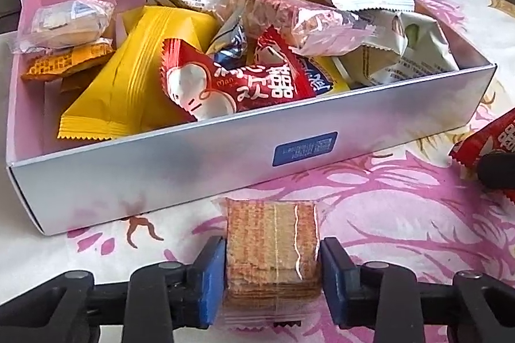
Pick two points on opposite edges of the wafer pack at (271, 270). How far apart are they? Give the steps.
Actual size: about 4.0 cm
Endpoints: (271, 309), (272, 200)
Size in pixels = sqrt((272 - 271)^2 + (309 - 200)^2) = 109 px
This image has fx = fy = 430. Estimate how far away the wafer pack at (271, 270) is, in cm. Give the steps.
Depth = focal length * actual size / size in pixels = 430 * 4.0 / 109 = 15.8 cm
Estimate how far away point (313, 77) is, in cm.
20.8
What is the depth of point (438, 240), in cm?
18.6
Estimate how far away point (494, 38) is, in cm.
35.1
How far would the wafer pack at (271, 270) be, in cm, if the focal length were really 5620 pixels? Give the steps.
Depth = focal length * actual size / size in pixels = 5620 * 4.0 / 109 = 206.2 cm
